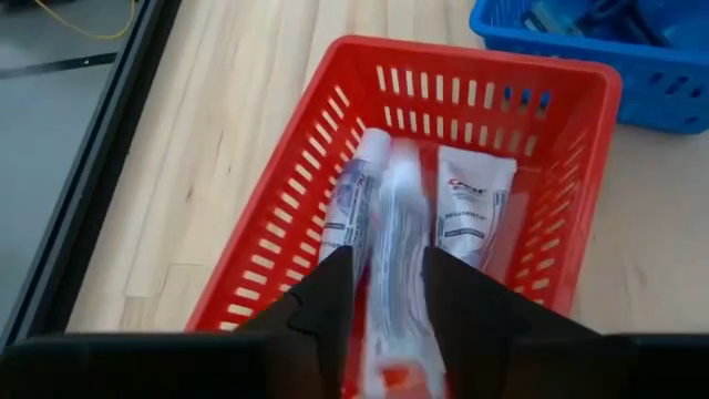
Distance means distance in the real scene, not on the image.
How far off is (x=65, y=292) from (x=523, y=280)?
24.8 centimetres

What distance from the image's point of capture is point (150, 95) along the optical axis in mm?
266

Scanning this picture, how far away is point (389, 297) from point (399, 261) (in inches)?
0.60

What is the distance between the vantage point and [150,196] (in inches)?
9.00

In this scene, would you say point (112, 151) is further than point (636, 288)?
Yes

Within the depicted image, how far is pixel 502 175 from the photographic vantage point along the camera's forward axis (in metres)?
0.162

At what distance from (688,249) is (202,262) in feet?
0.744

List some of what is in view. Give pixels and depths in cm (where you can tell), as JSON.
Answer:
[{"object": "red basket", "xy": [287, 200]}, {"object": "blue basket", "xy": [665, 77], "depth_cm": 12.4}, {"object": "clear-wrapped tube", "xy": [396, 222]}]

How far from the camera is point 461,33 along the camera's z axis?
0.212 metres

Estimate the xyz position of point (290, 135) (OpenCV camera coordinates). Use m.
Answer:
(-0.027, -0.027, 0.146)

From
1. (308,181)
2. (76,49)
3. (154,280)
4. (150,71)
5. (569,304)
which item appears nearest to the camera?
(569,304)

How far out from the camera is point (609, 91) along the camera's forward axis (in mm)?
115

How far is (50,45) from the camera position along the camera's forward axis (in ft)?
6.389

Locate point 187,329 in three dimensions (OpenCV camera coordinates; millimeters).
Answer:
(-60, 45, 126)

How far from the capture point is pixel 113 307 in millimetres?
204

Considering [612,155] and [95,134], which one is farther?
[95,134]

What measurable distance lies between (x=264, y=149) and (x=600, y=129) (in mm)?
171

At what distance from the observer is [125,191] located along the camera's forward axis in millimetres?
236
